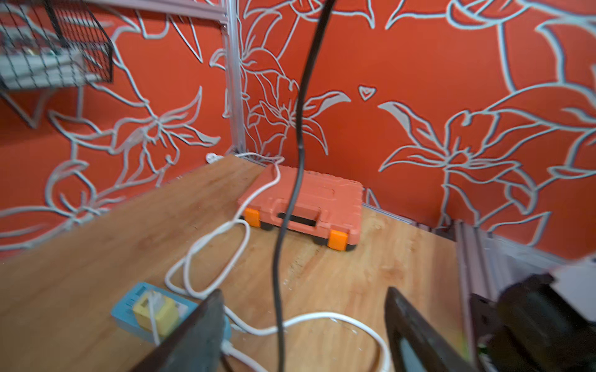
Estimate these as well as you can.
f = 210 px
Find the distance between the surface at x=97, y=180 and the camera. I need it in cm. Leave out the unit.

47.9

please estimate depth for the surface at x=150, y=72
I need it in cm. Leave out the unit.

51.3

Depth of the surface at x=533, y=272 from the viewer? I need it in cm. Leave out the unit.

42.5

